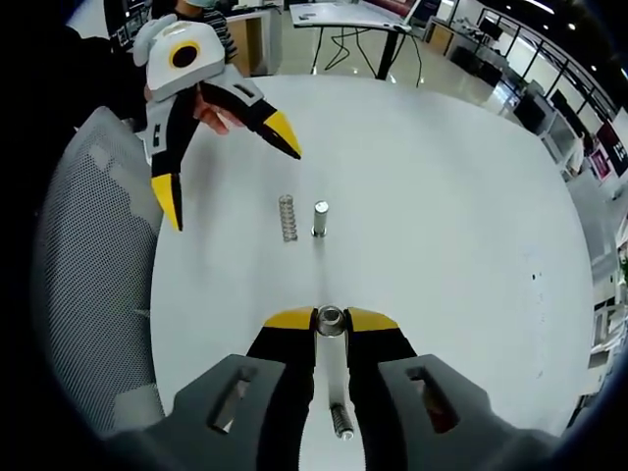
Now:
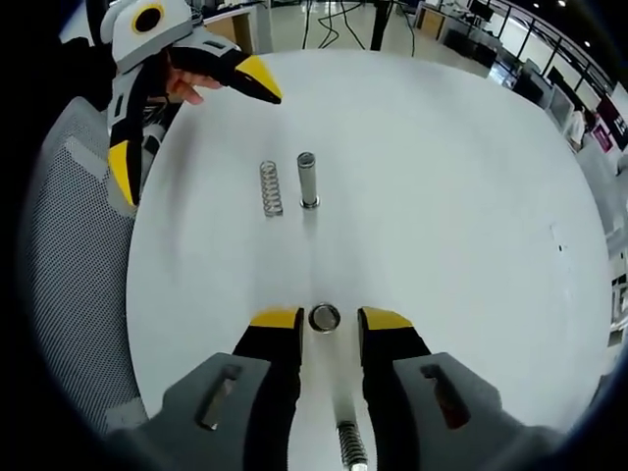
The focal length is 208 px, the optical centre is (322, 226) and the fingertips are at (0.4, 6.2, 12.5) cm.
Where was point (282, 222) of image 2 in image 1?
[296, 246]
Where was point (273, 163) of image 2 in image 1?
[291, 197]
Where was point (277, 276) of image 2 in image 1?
[291, 288]
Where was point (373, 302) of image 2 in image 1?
[361, 304]
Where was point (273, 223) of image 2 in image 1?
[289, 247]
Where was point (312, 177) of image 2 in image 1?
[324, 217]
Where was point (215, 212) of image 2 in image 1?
[240, 234]
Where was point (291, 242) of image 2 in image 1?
[304, 263]
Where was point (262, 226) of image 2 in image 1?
[279, 248]
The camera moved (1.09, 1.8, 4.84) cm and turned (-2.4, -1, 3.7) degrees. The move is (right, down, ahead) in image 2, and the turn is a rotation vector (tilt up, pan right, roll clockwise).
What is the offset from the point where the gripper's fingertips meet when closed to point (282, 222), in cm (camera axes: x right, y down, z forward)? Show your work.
In image 1: (296, 246)
Lens distortion: small
Corrected for the turn = (296, 246) rotated by (2.4, 1, -3.7) degrees = (301, 239)
Parallax in x = 301 − 282 = 19 px
Pixels from centre = 301 − 322 = -21 px
Depth = (focal length × move right − pixels from centre × move ahead) / parallax = (208 × 1.09 − (-21) × 4.84) / 19 = (226.72 − (-101.64)) / 19 = 328.36 / 19 = 17.3 cm
Right of the camera = (x − centre x) × depth / focal length = (282 − 322) × 17.3 / 208 = -3.3 cm
Down from the camera = (y − centre y) × depth / focal length = (222 − 226) × 17.3 / 208 = -0.3 cm
From the fingertips = (right, down, depth) − fingertips = (-3.3, -0.3, 17.3) − (0.4, 6.2, 12.5) = (-3.7, -6.5, 4.8) cm
Between the fingers? no
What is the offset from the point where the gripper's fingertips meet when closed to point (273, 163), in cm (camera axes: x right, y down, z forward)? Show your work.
In image 1: (291, 197)
Lens distortion: too large to triangulate
Depth ≈ 19.8 cm
Right of the camera ≈ -5.0 cm
Down from the camera ≈ -6.3 cm
From the fingertips = (right, down, depth) − fingertips = (-5.0, -6.3, 19.8) − (0.4, 6.2, 12.5) = (-5.4, -12.5, 7.3) cm
Between the fingers? no
